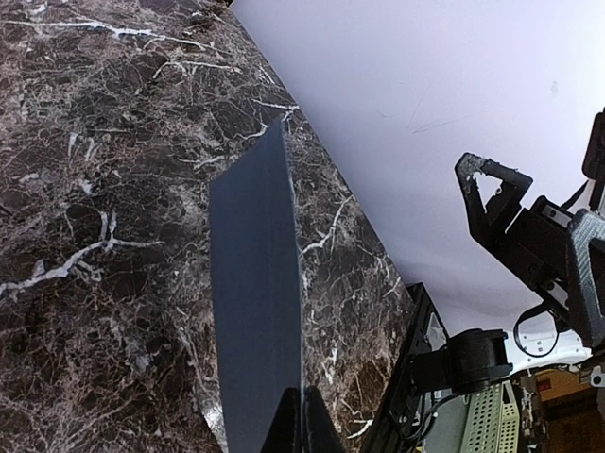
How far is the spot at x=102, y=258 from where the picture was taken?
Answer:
The camera sees the spot at x=102, y=258 at a depth of 0.205 metres.
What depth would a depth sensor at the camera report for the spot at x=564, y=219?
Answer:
The spot at x=564, y=219 appears at a camera distance of 0.180 metres.
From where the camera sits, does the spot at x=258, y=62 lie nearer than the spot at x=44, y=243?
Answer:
No
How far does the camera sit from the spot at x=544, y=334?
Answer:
Along the camera's viewing axis, the spot at x=544, y=334 is 0.366 metres out.
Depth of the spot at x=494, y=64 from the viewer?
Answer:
From the viewpoint of this photo, the spot at x=494, y=64 is 0.408 metres away.
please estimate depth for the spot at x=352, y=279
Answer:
In camera coordinates, the spot at x=352, y=279 has a depth of 0.433 metres.
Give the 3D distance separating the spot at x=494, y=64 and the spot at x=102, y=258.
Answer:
In the real scene, the spot at x=494, y=64 and the spot at x=102, y=258 are separated by 0.578 metres, point to point.
